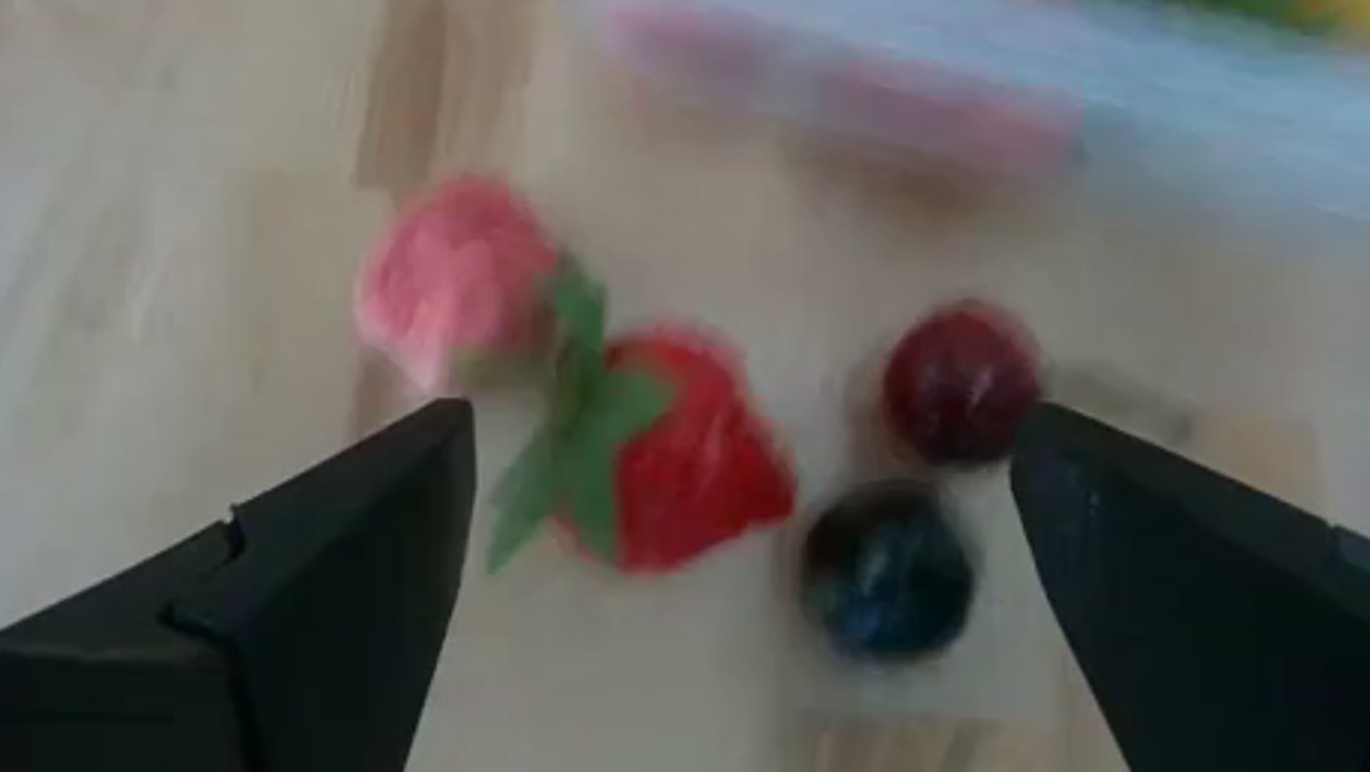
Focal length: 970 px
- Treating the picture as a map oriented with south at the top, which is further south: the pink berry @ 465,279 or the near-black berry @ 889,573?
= the pink berry
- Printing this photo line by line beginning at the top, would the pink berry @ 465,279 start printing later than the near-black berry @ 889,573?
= no
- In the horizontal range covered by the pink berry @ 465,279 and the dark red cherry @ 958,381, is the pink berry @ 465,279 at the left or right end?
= left
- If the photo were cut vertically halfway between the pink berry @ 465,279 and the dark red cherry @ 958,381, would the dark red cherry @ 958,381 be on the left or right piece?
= right
